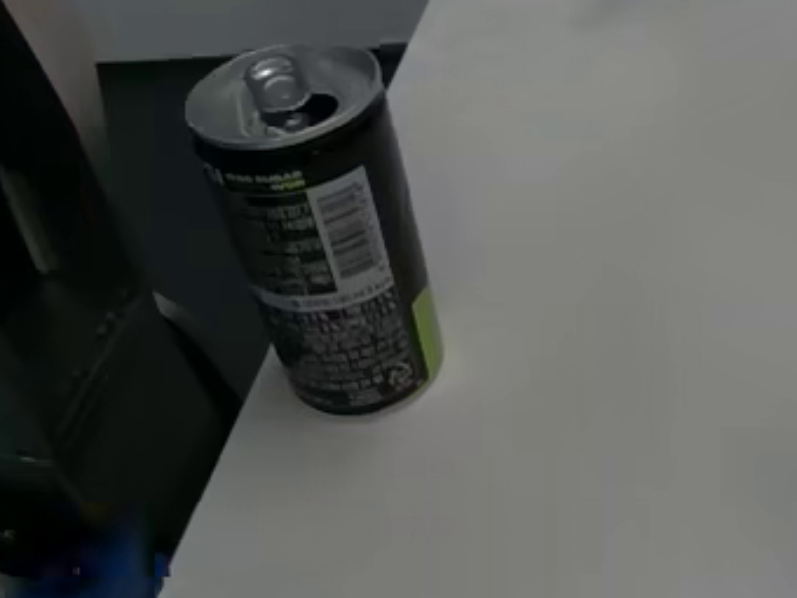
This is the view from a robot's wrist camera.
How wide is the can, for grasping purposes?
1.9 inches.
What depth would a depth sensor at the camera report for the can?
9.3 inches.
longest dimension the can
4.3 inches.
